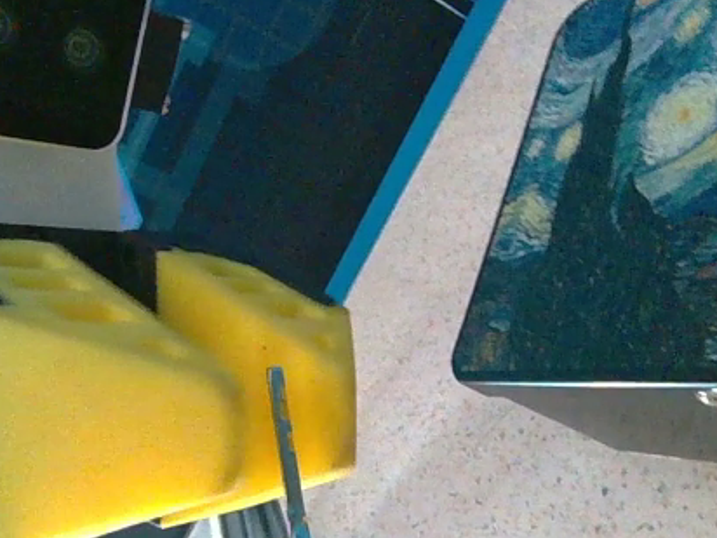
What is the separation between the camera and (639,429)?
0.782ft

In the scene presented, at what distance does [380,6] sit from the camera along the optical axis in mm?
699

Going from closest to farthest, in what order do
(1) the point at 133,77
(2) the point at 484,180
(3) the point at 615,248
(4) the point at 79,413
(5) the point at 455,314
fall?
1. (4) the point at 79,413
2. (1) the point at 133,77
3. (3) the point at 615,248
4. (5) the point at 455,314
5. (2) the point at 484,180

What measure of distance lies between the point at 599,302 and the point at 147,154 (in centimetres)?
54.4

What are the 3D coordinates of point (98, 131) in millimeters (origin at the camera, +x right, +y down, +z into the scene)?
(-58, -31, 151)

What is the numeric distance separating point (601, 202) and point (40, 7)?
18.0cm

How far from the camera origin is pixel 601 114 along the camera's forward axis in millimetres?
264

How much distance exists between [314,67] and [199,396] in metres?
0.647

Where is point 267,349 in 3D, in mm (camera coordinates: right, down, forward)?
(-15, 13, 110)

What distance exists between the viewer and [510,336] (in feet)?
0.815

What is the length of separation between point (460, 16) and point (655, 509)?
0.576m

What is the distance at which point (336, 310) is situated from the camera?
0.127 meters

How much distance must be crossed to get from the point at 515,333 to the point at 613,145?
7.3cm

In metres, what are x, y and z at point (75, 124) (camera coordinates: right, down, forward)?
(-0.062, -0.032, 0.148)

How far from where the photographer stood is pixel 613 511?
281 mm

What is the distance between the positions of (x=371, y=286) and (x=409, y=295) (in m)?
0.082

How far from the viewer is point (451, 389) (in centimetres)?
42.5

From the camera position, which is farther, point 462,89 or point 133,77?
point 462,89

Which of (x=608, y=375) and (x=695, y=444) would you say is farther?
(x=695, y=444)

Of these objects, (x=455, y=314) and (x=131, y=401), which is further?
(x=455, y=314)

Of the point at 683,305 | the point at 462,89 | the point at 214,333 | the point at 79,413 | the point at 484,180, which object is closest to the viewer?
the point at 79,413

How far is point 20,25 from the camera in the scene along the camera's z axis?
0.134 metres

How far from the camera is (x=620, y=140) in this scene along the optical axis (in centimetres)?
24.7
